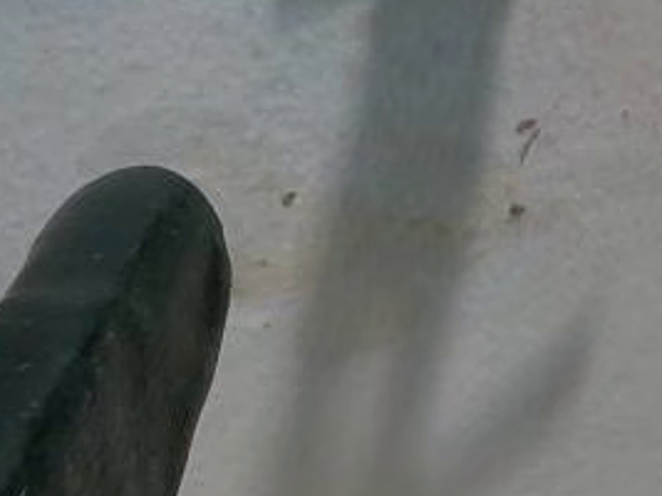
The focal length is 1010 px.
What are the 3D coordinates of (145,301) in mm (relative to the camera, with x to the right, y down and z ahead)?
(-14, 4, 81)

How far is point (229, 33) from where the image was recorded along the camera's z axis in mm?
238

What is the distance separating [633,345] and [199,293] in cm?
25.2

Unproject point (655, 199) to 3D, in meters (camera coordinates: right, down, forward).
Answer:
(0.098, -0.015, 0.296)

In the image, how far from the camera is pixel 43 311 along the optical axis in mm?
76

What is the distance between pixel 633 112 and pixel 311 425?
0.128 meters

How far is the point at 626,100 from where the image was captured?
0.908 ft

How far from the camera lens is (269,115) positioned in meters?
0.249

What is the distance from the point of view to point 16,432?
6.5 cm

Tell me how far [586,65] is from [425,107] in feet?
0.156

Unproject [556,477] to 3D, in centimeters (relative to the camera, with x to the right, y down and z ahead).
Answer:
(7.6, 7.7, 33.5)

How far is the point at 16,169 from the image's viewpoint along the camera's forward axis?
9.29 inches

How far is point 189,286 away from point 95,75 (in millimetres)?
153

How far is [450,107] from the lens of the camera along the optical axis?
263mm

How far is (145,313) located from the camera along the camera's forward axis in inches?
3.15

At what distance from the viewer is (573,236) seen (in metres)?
0.294
